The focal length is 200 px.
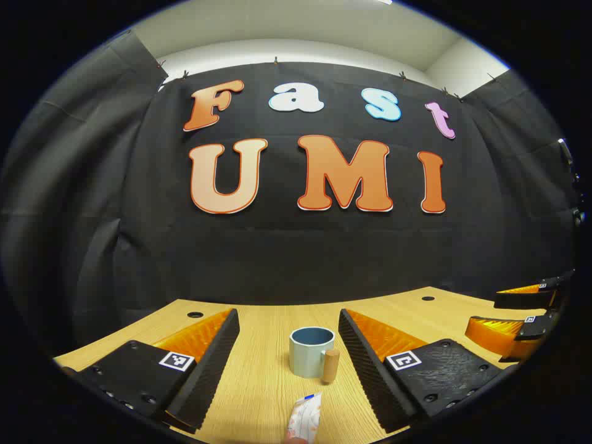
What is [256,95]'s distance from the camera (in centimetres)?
55.7

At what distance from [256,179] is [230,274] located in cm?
32.5

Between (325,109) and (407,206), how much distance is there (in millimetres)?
462

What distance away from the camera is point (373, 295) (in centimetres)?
57.2

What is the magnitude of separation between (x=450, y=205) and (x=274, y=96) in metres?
0.80

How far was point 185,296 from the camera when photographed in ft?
1.75

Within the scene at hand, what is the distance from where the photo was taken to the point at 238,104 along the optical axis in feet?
1.81

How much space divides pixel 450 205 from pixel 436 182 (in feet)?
0.39

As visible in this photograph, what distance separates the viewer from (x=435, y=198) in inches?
23.17

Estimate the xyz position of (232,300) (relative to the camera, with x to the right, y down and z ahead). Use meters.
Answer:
(-0.195, 0.274, 0.543)

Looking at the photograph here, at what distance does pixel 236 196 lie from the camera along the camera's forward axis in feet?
1.78

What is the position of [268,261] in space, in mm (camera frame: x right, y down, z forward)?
(-77, 126, 546)

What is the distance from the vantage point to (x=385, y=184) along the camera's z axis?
567mm

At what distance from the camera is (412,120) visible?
0.60 metres

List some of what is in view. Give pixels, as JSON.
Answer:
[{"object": "pale blue cup", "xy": [311, 353]}, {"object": "toothpaste tube", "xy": [304, 420]}]
